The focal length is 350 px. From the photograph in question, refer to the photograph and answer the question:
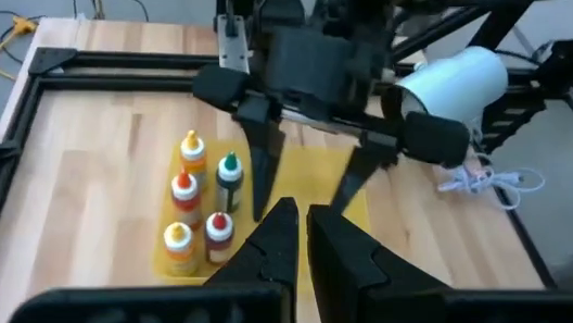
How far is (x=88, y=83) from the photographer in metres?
0.548

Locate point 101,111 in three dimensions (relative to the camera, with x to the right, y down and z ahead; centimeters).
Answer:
(-29.1, -7.8, 53.9)

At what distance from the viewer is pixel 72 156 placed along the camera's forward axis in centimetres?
48.8

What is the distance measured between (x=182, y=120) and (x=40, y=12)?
187.6cm

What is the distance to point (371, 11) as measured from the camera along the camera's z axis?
23.0 cm

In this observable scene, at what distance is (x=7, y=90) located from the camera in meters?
1.526

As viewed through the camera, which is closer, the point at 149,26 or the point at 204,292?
the point at 204,292

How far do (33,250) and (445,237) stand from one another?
55.1 centimetres

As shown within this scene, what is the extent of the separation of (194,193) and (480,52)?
0.448m

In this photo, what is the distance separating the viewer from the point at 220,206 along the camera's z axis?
0.471 m

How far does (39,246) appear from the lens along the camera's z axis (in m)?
0.416

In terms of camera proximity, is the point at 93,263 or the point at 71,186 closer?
the point at 93,263

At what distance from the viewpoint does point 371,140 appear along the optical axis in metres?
0.224

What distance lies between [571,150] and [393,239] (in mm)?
2015

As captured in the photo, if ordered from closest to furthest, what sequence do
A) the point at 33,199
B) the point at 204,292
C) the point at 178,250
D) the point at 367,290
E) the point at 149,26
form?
the point at 204,292 < the point at 367,290 < the point at 178,250 < the point at 33,199 < the point at 149,26

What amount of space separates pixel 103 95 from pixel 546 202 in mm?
1953

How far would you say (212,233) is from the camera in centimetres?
36.6

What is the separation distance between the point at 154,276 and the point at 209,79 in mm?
283

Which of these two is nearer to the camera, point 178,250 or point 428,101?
point 178,250

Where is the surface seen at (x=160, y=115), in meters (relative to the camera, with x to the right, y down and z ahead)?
(-0.203, -0.073, 0.554)

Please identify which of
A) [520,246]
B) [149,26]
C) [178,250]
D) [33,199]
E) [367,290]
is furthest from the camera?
[149,26]

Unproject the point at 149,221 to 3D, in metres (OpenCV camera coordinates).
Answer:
(-0.182, 0.079, 0.459)

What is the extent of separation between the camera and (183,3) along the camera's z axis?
203.1 cm
